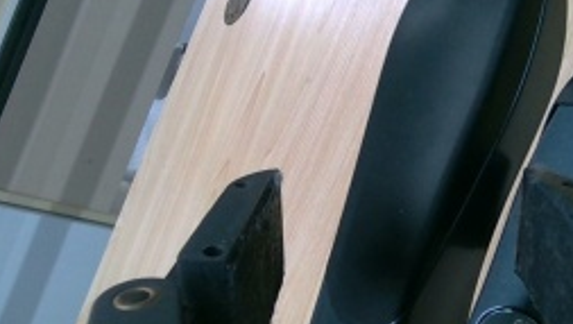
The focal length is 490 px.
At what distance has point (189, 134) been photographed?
465mm

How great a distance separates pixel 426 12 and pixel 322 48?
0.230 m

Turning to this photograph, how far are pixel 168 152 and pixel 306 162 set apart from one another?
0.732 feet

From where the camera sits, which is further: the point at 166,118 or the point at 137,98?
the point at 137,98

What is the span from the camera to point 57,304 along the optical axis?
4.742 ft

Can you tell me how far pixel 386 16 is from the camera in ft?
0.935

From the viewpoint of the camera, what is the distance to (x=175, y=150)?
0.480m

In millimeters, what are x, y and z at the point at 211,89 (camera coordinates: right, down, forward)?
(-65, -65, 455)

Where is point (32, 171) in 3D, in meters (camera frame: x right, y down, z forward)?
(-0.663, 0.026, 1.394)

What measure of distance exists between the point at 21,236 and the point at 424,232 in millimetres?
1468

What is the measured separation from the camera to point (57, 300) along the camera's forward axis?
1443mm

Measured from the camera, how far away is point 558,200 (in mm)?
82

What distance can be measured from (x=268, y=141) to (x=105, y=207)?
4.239 feet

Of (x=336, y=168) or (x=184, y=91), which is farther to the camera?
(x=184, y=91)

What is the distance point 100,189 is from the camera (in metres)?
1.512

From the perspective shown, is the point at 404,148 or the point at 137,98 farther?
the point at 137,98

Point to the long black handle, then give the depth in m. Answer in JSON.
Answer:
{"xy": [449, 134], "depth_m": 0.093}

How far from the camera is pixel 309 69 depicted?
0.336 m
